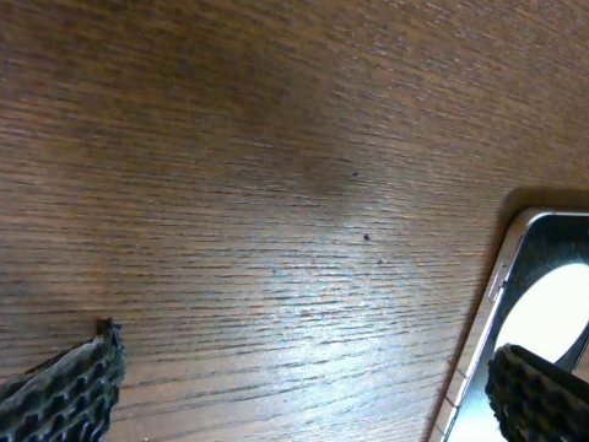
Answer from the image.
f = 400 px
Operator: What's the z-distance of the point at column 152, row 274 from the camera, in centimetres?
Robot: 9.8 centimetres.
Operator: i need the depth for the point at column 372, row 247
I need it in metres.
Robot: 0.118 metres.
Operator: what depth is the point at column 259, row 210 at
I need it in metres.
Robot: 0.102 metres.
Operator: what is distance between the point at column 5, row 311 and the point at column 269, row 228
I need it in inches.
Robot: 2.4 inches.
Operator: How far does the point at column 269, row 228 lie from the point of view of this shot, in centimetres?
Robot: 10.5 centimetres.
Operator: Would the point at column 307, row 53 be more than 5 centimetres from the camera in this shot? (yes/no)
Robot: Yes.
